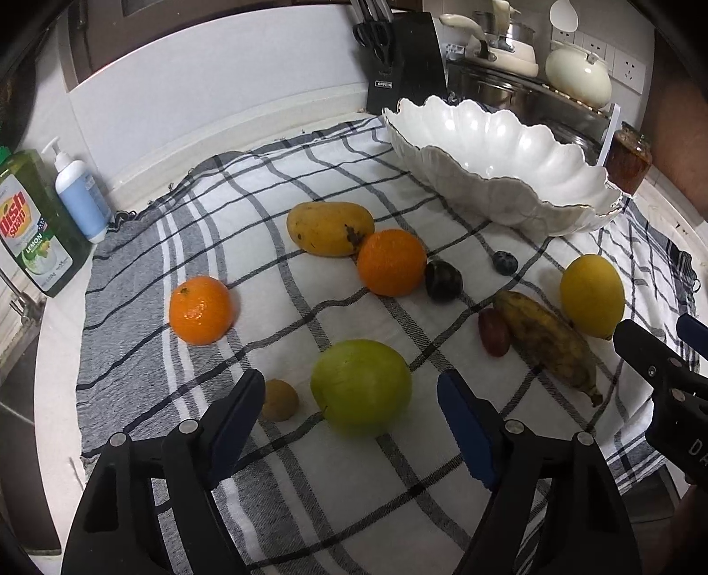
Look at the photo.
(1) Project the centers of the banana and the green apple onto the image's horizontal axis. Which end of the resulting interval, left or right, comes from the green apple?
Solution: Left.
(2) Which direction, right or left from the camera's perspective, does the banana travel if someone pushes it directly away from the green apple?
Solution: Right.
